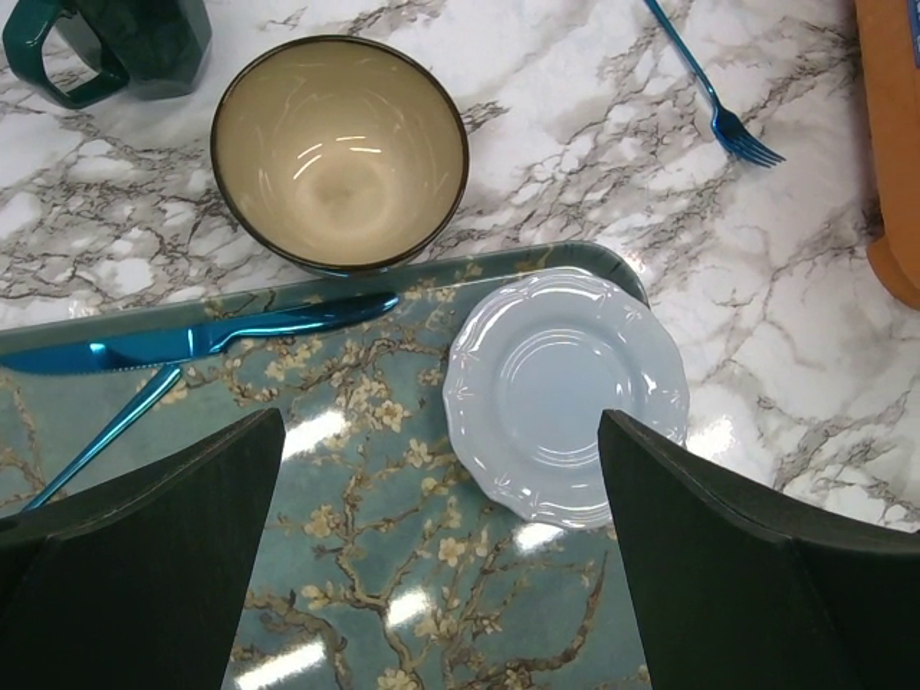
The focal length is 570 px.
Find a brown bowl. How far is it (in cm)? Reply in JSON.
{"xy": [339, 150], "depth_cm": 33.4}
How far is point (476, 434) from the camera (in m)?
0.314
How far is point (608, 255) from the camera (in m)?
0.351
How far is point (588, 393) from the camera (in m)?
0.339
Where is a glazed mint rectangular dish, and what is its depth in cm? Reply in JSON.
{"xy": [397, 581], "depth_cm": 31.1}
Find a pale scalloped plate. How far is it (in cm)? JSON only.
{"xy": [557, 348], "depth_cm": 33.9}
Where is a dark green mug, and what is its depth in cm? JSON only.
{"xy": [145, 43], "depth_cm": 28.5}
